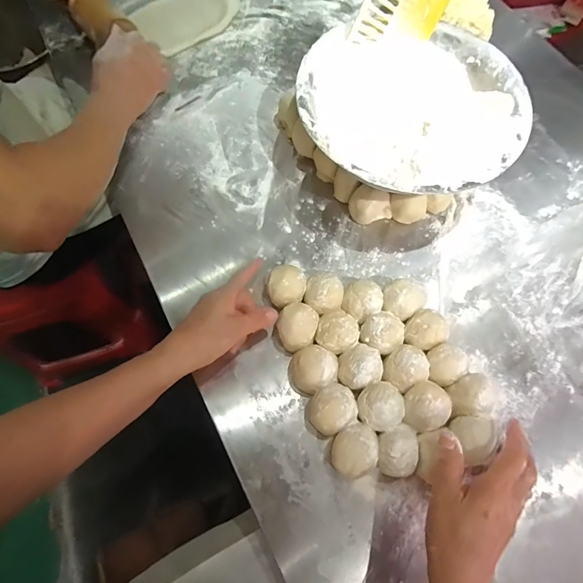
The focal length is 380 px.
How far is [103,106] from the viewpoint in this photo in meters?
0.488

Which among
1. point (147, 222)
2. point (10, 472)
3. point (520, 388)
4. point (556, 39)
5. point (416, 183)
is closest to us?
point (10, 472)

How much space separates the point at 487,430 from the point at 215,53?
70.5 centimetres

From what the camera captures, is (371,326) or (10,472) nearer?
(10,472)

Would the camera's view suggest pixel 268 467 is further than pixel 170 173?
No

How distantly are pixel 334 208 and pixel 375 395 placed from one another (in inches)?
10.80

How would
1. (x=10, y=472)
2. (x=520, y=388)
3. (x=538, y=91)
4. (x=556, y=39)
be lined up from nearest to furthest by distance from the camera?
1. (x=10, y=472)
2. (x=520, y=388)
3. (x=538, y=91)
4. (x=556, y=39)

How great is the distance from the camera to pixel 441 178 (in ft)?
1.378

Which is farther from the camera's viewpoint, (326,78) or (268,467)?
(326,78)

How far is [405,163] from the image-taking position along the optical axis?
432 millimetres

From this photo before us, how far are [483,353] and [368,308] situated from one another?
167 mm

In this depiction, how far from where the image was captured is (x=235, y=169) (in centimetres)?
56.7

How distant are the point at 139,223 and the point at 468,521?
0.514 m

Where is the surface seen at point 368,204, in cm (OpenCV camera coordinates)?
(10.3, -11.6, 50.1)

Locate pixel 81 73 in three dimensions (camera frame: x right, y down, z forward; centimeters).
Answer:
(-39.5, -41.0, 69.3)

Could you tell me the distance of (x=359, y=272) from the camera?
514mm

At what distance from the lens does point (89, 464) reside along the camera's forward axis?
3.478 feet

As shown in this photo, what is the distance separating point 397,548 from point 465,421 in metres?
0.153

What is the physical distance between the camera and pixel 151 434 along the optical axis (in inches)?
44.71

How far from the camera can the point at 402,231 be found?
54.0cm

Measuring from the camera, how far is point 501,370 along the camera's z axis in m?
0.474

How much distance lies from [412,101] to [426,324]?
0.973 ft

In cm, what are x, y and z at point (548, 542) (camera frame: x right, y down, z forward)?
(27.8, 27.1, 41.5)
